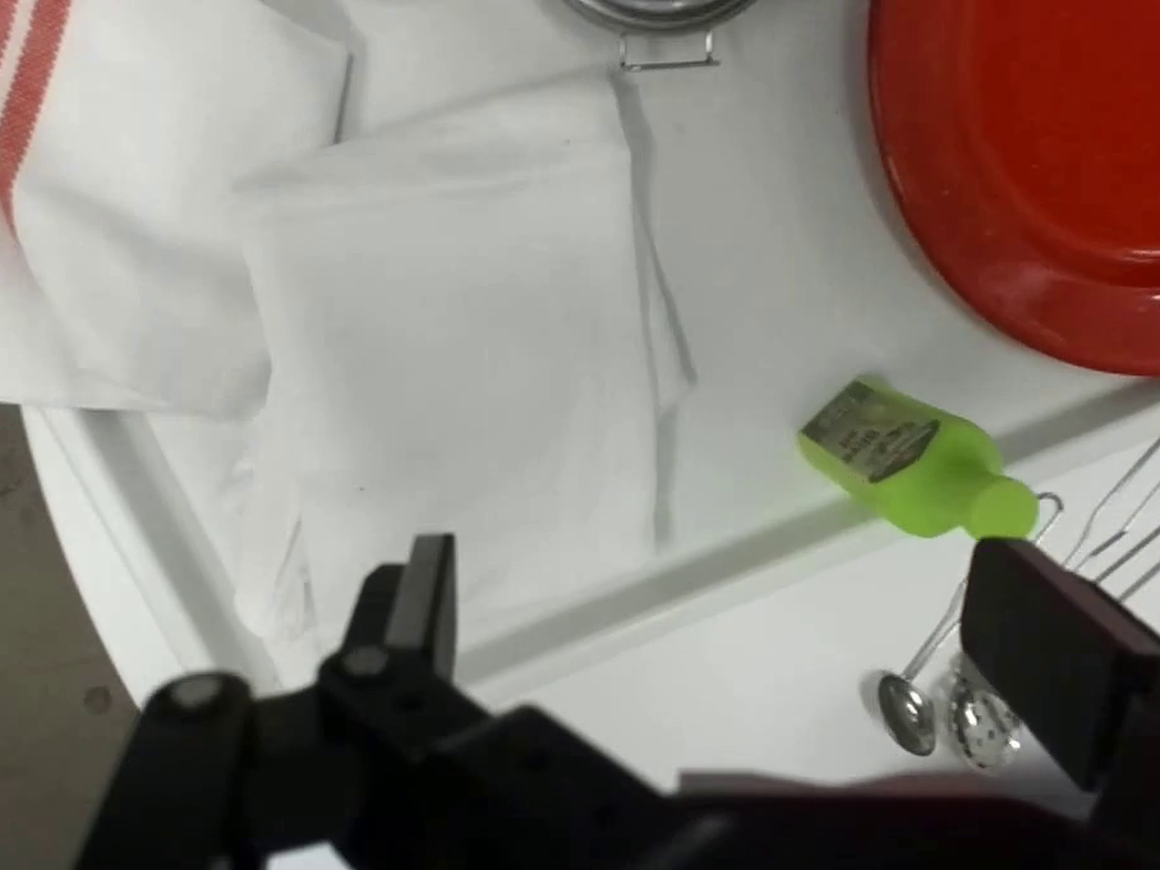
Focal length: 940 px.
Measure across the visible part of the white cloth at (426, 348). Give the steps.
Real span ~ 20.0 cm
Opposite edges: (374, 135), (496, 626)
Span in pixels = sqrt((496 - 374)**2 + (626 - 135)**2) = 506 px
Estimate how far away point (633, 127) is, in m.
0.352
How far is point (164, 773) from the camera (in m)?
0.096
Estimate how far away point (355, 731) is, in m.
0.108
